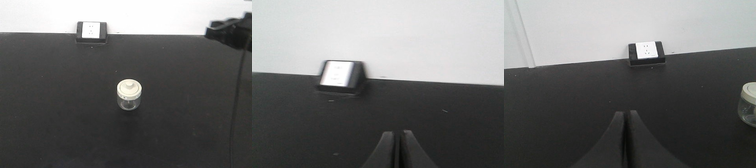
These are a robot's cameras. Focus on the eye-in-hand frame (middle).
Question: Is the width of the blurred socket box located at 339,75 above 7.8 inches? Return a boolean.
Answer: false

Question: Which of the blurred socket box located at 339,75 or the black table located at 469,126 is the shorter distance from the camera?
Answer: black table

